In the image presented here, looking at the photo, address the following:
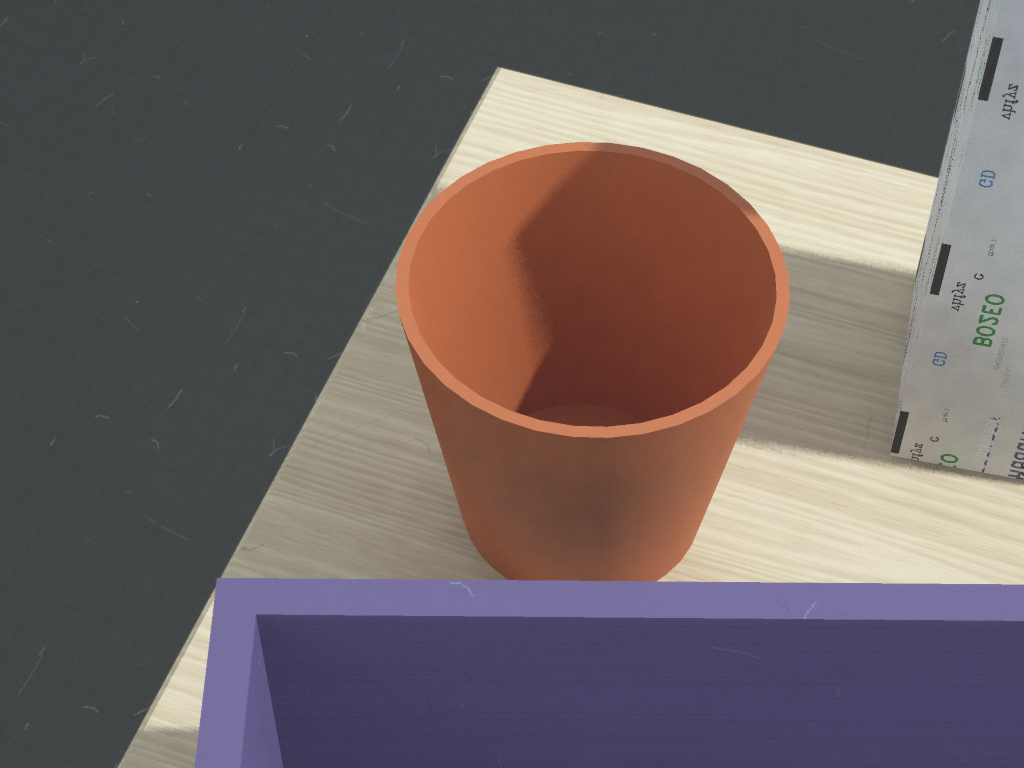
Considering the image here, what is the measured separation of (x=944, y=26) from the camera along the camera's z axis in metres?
1.573

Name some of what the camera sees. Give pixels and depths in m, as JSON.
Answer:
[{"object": "cup", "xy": [589, 340], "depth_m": 0.533}]

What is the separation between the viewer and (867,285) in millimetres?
581

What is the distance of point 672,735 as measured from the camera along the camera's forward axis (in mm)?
462

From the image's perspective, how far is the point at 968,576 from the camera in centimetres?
51.9

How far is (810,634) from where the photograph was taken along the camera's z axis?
0.427 meters

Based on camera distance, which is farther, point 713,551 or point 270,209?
point 270,209

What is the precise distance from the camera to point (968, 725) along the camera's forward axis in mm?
457

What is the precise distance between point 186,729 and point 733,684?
0.137 metres

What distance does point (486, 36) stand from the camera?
61.60 inches

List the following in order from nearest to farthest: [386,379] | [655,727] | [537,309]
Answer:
[655,727]
[537,309]
[386,379]

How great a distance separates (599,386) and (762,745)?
118 millimetres

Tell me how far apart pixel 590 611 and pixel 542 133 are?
0.759 feet

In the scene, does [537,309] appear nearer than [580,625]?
No

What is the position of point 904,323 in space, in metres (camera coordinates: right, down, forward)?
(0.111, -0.017, 0.572)

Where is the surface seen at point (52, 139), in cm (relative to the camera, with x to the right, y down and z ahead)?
(-33.8, -18.0, 149.3)

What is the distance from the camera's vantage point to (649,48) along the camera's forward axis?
5.107 feet

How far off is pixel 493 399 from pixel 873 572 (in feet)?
0.353
